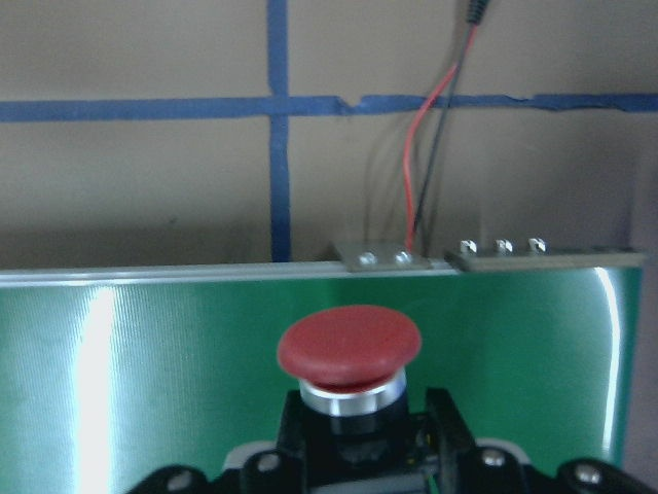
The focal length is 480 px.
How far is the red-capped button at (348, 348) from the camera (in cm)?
14.4
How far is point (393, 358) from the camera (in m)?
0.135
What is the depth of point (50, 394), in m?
0.188
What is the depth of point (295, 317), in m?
0.189
